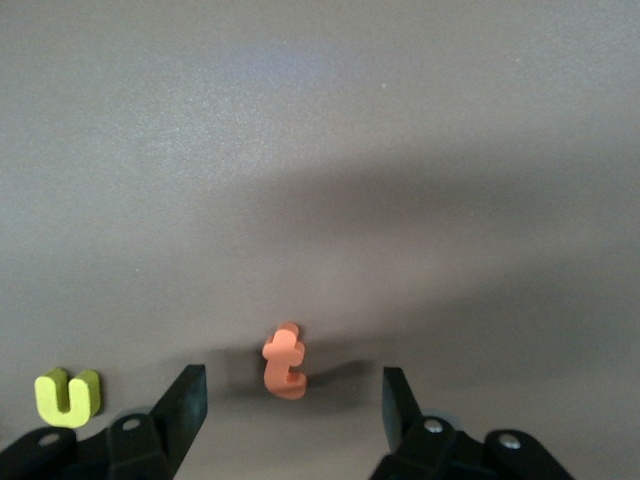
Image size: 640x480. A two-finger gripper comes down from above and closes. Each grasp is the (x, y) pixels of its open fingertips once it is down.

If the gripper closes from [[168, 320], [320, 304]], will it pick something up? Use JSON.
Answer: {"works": false, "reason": "slips"}

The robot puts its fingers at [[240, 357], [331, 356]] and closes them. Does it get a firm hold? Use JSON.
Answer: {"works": true}

